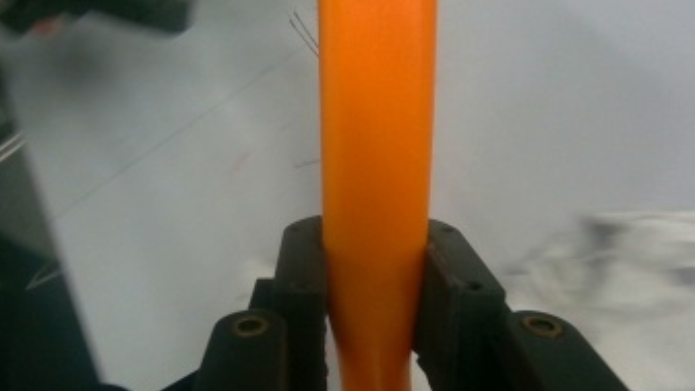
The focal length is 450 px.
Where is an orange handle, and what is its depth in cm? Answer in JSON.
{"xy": [375, 13], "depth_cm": 7.8}
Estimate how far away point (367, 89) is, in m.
0.081
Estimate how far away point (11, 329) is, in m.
0.339
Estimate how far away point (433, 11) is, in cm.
8.1
